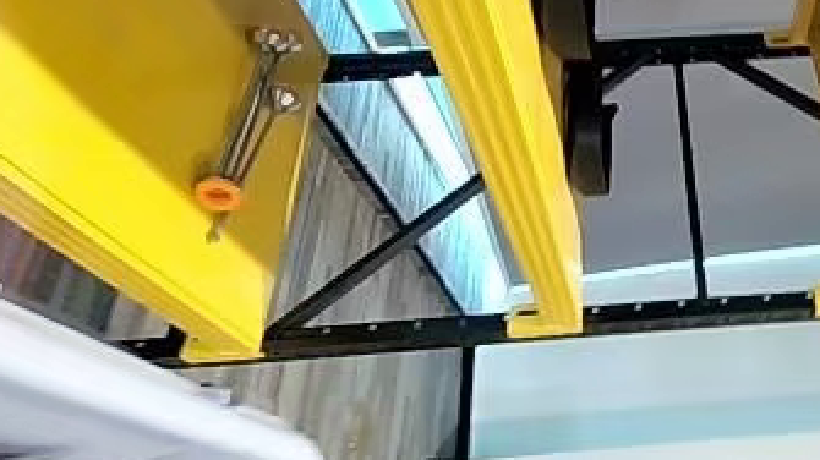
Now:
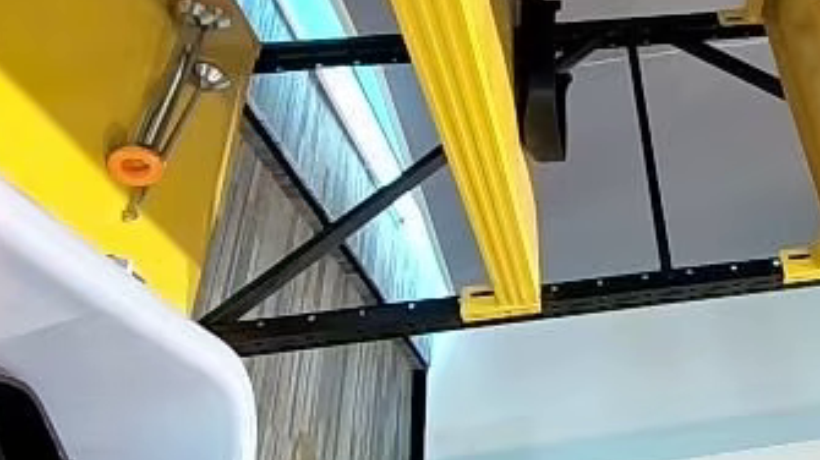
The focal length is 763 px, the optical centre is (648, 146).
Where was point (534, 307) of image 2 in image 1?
[576, 327]
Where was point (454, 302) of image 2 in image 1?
[501, 319]
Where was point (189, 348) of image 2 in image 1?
[271, 453]
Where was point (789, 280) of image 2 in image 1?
out of view
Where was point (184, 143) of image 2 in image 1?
[260, 166]
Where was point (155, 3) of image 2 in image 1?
[233, 31]
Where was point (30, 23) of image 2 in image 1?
[123, 74]
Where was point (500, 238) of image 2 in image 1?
[545, 275]
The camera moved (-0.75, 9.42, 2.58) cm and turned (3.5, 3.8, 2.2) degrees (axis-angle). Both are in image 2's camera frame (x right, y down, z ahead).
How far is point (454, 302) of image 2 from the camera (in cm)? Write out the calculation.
In image 1: (501, 319)
Lens distortion: small
With the camera's turn undone = (501, 319) rotated by (-3.5, -3.8, -2.2) degrees = (453, 379)
Disparity in y = 379 - 302 = 77 px
Pixels from centre = 379 - 146 = 233 px
Depth = (focal length * move down - pixels from centre * move ahead) / disparity = (763 * 9.42 - 233 * 2.58) / 77 = (7187.46 - 601.14) / 77 = 6586.32 / 77 = 85.5 cm
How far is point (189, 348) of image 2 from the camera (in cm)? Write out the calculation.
In image 1: (271, 453)
Lens distortion: small
With the camera's turn undone = (271, 453) rotated by (-3.5, -3.8, -2.2) degrees = (208, 537)
Disparity in y = 537 - 348 = 189 px
Pixels from centre = 537 - 146 = 391 px
Depth = (focal length * move down - pixels from centre * move ahead) / disparity = (763 * 9.42 - 391 * 2.58) / 189 = (7187.46 - 1008.78) / 189 = 6178.68 / 189 = 32.7 cm
